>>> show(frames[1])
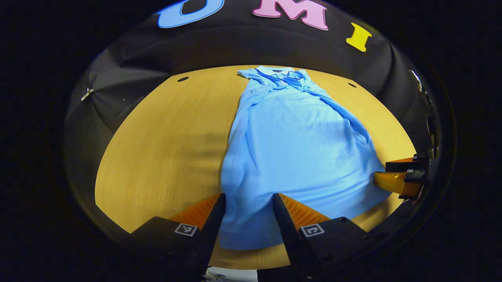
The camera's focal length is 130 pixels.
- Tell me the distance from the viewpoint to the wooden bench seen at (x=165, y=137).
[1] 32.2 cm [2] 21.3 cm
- 2
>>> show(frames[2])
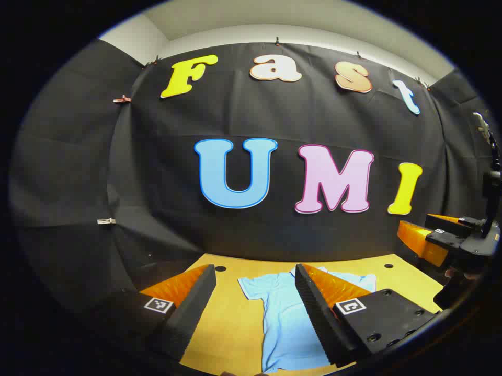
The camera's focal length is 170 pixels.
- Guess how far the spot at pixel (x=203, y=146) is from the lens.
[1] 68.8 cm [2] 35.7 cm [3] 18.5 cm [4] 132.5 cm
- 1
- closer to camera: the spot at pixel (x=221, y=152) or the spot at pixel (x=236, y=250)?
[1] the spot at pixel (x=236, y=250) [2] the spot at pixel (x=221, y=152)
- 2
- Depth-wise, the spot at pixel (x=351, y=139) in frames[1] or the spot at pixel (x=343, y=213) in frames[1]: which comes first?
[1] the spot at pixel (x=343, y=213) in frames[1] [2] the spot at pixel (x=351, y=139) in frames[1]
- 1
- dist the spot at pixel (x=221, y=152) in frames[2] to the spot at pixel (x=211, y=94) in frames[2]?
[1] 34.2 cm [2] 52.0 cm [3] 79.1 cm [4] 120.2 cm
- 1
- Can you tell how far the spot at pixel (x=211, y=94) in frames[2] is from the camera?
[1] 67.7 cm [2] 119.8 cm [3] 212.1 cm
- 1
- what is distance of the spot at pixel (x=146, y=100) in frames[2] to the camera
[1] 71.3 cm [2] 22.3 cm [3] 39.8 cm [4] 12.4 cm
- 1
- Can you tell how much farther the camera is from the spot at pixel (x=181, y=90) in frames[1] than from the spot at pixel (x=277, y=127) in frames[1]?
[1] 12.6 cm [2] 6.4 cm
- 1
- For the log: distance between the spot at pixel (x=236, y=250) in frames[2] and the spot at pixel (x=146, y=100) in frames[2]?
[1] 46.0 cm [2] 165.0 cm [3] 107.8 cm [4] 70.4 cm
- 3
